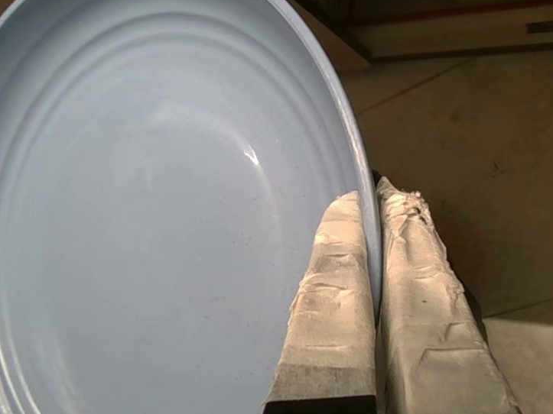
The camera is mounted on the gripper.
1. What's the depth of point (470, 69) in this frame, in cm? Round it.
65 cm
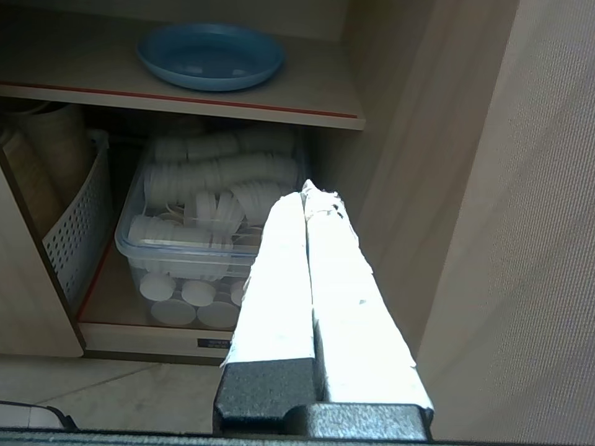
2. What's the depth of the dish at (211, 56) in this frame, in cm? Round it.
58 cm
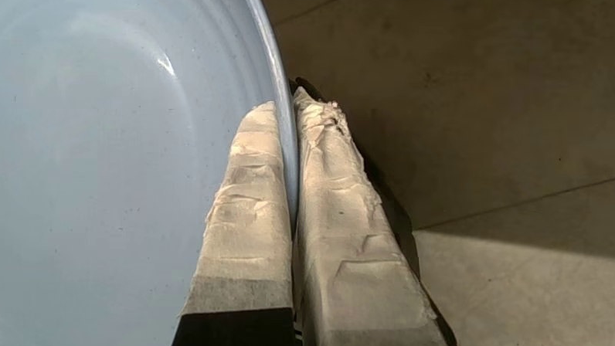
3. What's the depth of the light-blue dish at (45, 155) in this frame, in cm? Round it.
17 cm
